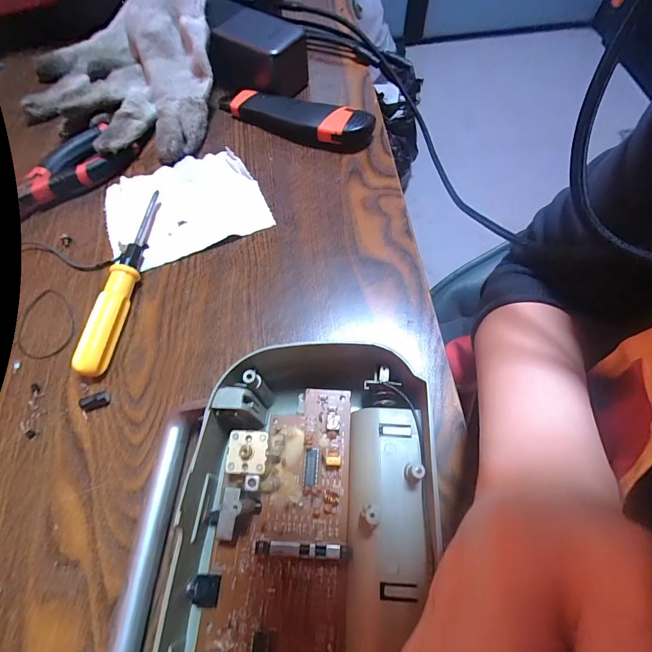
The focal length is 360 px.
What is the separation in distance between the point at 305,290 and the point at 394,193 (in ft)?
0.404

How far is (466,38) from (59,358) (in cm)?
200.3

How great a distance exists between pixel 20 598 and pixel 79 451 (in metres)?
0.075

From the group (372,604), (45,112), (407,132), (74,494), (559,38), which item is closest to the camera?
(372,604)

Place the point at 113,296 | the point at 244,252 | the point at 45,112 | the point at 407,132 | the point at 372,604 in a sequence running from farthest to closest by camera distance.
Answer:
1. the point at 407,132
2. the point at 45,112
3. the point at 244,252
4. the point at 113,296
5. the point at 372,604

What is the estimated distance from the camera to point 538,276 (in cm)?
23.9

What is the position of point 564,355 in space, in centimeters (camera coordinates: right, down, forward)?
(13.0, 1.6, 19.5)

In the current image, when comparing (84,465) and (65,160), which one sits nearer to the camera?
(84,465)

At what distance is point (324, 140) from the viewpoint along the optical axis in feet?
1.100

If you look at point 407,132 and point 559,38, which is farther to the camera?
point 559,38

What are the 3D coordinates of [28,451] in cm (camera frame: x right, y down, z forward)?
(-18.6, 7.8, 22.5)

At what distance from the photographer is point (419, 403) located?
0.645 feet

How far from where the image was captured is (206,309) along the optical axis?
268 mm

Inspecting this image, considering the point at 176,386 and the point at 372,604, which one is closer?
the point at 372,604

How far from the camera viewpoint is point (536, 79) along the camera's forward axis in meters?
1.670

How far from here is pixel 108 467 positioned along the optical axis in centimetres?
22.1

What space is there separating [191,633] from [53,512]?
109 millimetres

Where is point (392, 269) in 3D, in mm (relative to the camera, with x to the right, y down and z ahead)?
(52, -44, 283)

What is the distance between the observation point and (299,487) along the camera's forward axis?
19.4 centimetres

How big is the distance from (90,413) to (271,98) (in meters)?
0.313

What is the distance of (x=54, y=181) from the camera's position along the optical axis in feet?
0.999

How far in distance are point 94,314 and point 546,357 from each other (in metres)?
0.284

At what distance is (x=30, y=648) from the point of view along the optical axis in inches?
7.20
